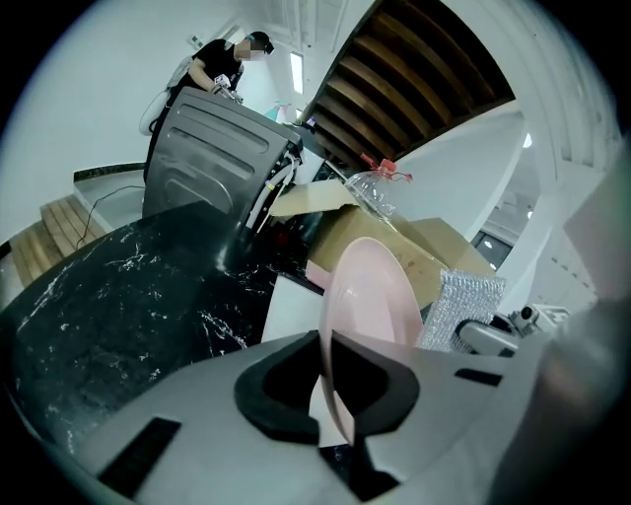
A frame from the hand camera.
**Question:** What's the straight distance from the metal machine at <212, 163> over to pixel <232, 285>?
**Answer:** ~45.2cm.

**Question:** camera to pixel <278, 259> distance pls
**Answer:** ~35.8cm.

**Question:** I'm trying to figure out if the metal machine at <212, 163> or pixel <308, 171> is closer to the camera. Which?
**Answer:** The metal machine at <212, 163>.

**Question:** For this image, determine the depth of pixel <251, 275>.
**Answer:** ~25.9cm.

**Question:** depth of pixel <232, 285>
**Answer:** ~21.4cm.

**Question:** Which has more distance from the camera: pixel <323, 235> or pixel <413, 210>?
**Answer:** Pixel <413, 210>.

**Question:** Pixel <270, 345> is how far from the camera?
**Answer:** ~8.0cm.

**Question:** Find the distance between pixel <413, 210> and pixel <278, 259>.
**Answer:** ~131.9cm.

